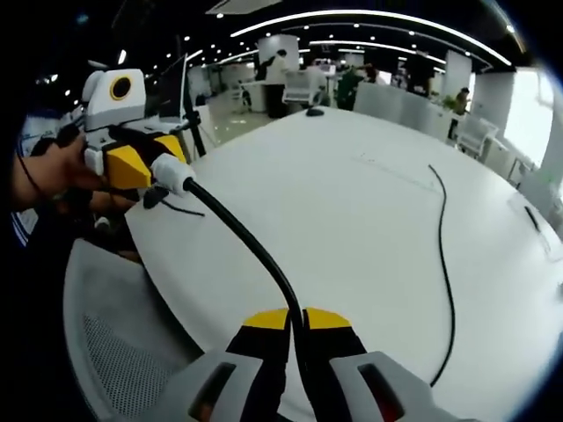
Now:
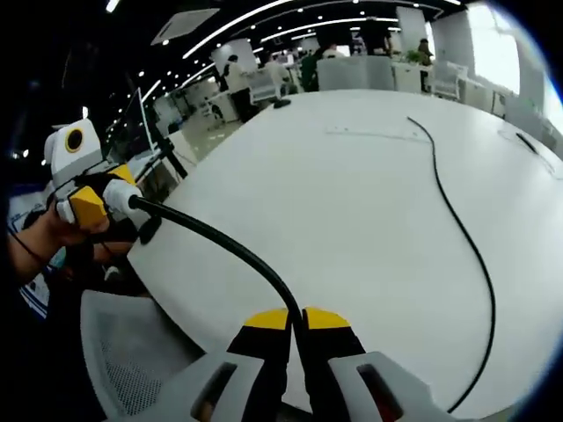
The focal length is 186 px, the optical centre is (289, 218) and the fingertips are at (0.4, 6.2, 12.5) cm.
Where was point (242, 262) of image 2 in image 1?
[250, 254]
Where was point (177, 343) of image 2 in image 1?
[155, 311]
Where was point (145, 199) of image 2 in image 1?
[195, 184]
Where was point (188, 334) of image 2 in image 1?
[171, 308]
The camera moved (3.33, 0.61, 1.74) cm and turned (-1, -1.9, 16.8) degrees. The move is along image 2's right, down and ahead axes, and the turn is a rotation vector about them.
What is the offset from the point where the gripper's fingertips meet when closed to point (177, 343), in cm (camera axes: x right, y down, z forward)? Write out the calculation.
In image 1: (155, 311)
Lens distortion: too large to triangulate
Depth by eye ≈ 21.0 cm
Right of the camera ≈ -18.3 cm
Down from the camera ≈ 20.3 cm
From the fingertips = (right, down, depth) − fingertips = (-18.3, 20.3, 21.0) − (0.4, 6.2, 12.5) = (-18.7, 14.1, 8.5) cm
Between the fingers? no
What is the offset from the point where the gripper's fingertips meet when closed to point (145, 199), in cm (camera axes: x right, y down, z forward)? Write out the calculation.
In image 1: (195, 184)
Lens distortion: too large to triangulate
Depth by eye ≈ 8.6 cm
Right of the camera ≈ -8.6 cm
Down from the camera ≈ -1.1 cm
From the fingertips = (right, down, depth) − fingertips = (-8.6, -1.1, 8.6) − (0.4, 6.2, 12.5) = (-9.0, -7.3, -3.9) cm
Between the fingers? no
